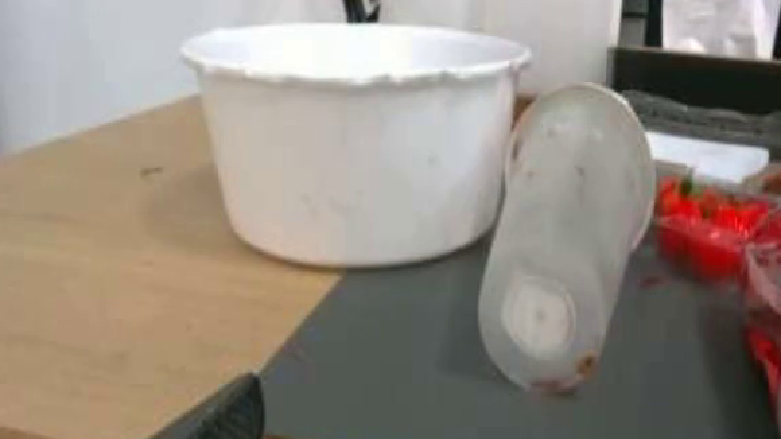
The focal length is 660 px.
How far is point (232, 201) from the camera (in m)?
0.41
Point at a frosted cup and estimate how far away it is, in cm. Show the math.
Pixel: (582, 171)
Endpoints: (538, 388), (599, 86)
Apparent size = √((599 − 538)² + (388 − 86)²) = 308 px
Physical size ≈ 14.7 cm
Distance from the camera = focal length × physical size ÷ apparent size = 660 × 14.7 ÷ 308 = 31.5 cm
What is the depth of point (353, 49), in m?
0.54
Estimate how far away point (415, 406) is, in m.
0.29
